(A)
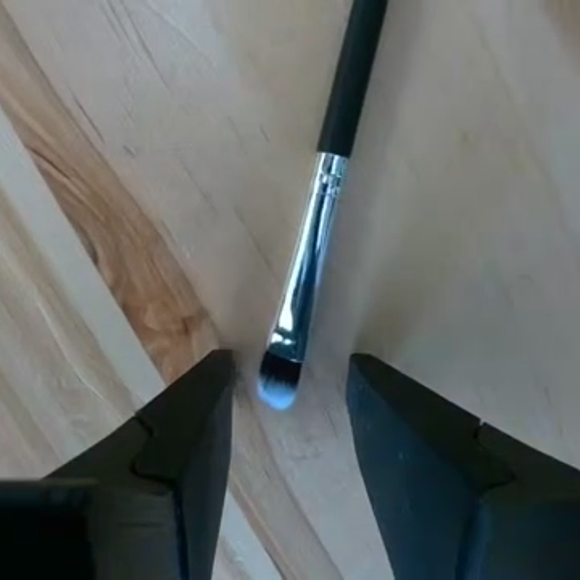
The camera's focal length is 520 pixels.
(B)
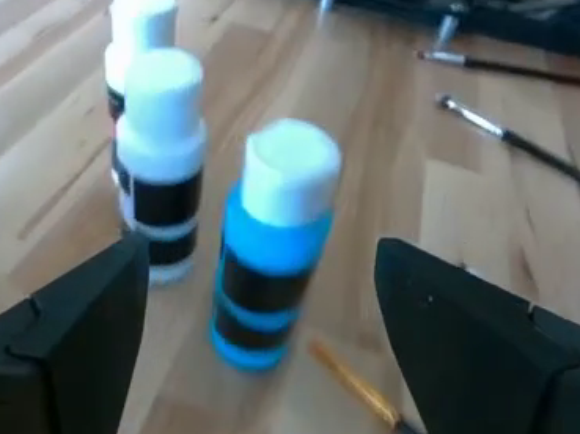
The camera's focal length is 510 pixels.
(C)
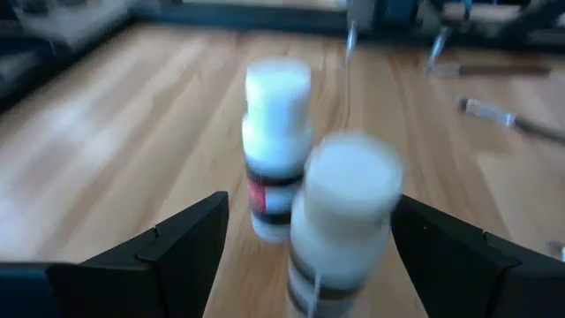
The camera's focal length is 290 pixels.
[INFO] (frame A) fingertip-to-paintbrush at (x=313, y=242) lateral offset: right: 0.1 inches
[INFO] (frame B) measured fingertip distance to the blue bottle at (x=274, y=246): 1.7 inches
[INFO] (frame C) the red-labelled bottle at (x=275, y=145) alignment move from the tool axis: left: 0.5 inches, up: 0.8 inches
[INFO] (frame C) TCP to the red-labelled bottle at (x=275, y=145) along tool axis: 0.8 inches
